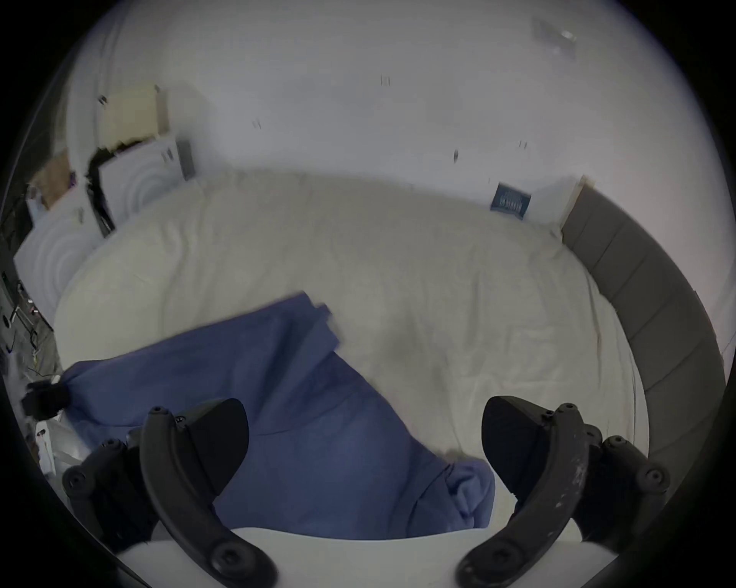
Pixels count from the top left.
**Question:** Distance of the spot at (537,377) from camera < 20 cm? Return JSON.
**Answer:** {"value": false}

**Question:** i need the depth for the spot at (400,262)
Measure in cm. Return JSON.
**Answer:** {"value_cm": 44.1}

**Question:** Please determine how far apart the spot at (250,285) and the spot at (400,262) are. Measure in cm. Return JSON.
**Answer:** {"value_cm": 29.4}

